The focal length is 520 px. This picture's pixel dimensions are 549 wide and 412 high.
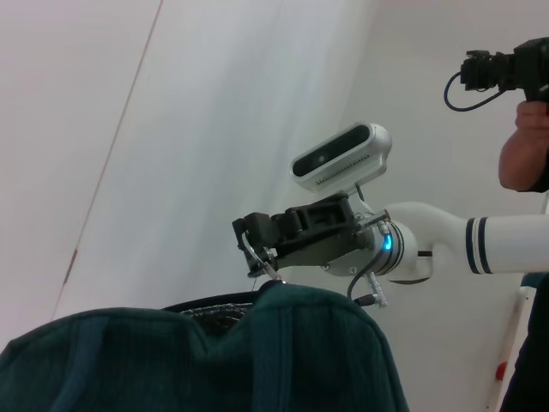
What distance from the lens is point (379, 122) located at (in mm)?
1755

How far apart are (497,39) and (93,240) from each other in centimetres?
155.2

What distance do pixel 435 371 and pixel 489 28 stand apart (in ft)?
3.66

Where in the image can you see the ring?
[250, 246]

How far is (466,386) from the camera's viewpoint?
5.122 feet

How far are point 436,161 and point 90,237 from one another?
129.2 centimetres

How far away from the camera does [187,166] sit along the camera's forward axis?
861 millimetres

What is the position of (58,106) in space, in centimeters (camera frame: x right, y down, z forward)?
(-22.5, -10.9, 56.4)

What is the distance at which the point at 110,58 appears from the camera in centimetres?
62.0

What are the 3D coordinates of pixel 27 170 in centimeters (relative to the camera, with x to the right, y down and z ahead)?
(-25.0, -4.0, 54.7)

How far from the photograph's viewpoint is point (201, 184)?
3.036ft

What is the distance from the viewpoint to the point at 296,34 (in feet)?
3.83

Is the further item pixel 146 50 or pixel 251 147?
pixel 251 147

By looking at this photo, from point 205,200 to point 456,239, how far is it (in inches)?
20.37

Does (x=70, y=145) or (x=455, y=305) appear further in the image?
(x=455, y=305)

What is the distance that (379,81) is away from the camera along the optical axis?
1.78m

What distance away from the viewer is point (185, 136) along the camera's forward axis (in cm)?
83.0

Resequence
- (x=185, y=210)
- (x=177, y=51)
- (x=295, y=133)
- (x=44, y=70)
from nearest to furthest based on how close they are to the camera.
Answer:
(x=44, y=70)
(x=177, y=51)
(x=185, y=210)
(x=295, y=133)
